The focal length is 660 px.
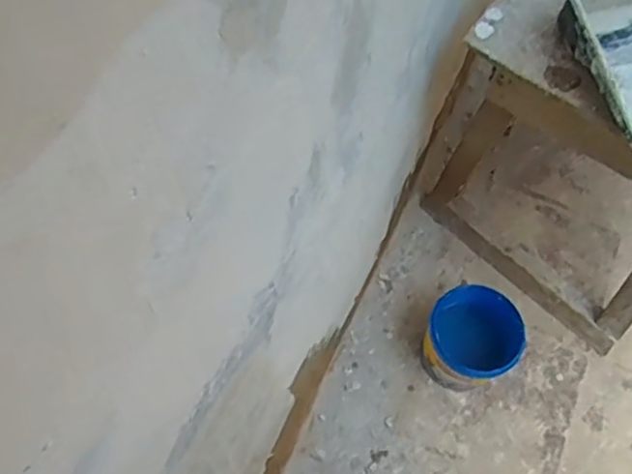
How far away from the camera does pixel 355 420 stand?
1.23m

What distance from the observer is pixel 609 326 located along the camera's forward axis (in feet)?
4.11

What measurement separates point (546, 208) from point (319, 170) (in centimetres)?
94.2

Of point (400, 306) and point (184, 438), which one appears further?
point (400, 306)

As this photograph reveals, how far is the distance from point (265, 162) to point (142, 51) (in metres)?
0.22

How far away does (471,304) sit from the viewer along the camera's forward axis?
1.17 meters

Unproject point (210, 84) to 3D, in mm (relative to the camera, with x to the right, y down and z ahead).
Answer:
(-63, -91, 393)

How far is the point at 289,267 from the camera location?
2.307 ft

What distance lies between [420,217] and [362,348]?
31.8 cm

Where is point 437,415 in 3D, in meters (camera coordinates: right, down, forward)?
(0.229, 0.337, 1.238)

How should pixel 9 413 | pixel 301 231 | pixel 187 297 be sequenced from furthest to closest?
pixel 301 231
pixel 187 297
pixel 9 413

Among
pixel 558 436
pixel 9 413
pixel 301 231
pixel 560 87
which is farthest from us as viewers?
pixel 558 436

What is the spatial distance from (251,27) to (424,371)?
0.98 meters

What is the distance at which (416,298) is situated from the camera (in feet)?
4.47

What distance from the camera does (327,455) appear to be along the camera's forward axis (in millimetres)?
1197

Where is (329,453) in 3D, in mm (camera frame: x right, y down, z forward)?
(24, 395, 1199)

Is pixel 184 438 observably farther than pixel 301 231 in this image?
No

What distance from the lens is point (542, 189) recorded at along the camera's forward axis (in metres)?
1.49

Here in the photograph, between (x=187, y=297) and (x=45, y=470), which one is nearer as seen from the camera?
(x=45, y=470)

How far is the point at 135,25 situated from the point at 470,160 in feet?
3.41

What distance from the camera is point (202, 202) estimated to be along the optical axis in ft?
1.44

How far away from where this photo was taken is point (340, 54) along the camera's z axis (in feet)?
1.99

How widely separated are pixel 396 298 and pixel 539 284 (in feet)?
0.95
